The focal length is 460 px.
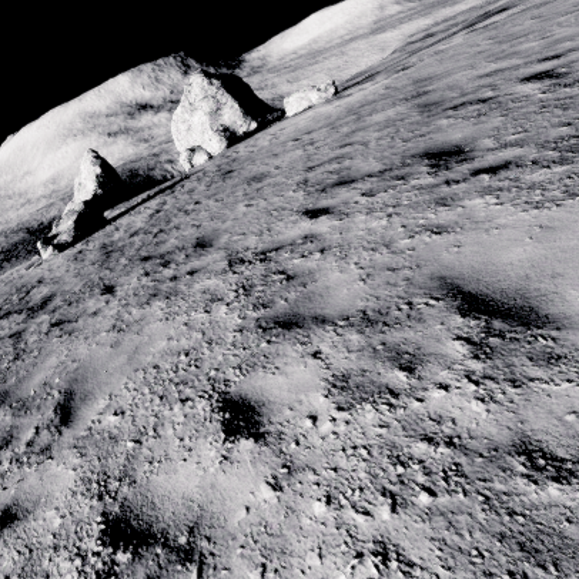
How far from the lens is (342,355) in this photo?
11.2ft

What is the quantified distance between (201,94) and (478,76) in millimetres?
26870

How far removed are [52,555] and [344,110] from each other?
50.6 feet

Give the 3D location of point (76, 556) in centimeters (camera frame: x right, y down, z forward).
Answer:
(-136, 170, 272)

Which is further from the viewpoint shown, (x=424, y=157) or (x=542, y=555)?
(x=424, y=157)

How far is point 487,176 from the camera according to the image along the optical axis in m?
5.32

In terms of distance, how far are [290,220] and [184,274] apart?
1.80 meters

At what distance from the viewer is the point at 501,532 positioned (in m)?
1.88

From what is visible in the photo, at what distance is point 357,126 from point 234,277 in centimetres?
735

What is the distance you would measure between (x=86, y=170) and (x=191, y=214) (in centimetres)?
2985

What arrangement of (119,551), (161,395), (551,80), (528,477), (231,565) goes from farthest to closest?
1. (551,80)
2. (161,395)
3. (119,551)
4. (231,565)
5. (528,477)

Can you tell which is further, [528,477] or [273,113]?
[273,113]

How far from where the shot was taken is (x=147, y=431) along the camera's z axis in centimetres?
360

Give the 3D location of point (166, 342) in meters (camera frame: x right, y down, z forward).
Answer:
(-1.37, 0.60, 4.95)

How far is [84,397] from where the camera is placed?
4605 mm

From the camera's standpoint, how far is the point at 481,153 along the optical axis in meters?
6.06

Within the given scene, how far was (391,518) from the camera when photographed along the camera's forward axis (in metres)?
2.13

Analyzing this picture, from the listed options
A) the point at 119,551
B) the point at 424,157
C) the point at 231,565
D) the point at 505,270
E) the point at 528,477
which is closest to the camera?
the point at 528,477

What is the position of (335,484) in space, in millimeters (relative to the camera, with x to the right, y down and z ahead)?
(251, 1067, 2423)

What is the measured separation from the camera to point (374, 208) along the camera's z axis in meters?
5.92

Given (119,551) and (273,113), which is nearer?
(119,551)

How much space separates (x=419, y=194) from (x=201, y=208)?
22.9ft

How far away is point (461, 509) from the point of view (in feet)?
6.67
